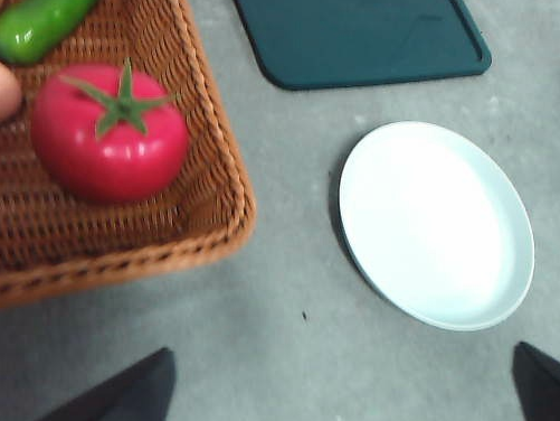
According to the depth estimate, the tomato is 27.3 centimeters from the camera.
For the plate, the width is 18.9 centimeters.
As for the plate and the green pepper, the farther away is the plate.
